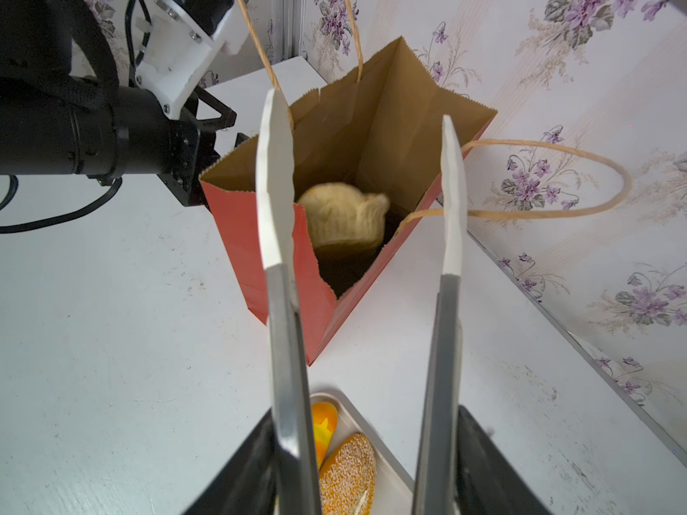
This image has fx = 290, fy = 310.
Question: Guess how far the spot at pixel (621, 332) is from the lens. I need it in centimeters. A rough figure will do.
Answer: 45

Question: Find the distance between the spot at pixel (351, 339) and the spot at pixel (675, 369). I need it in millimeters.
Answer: 515

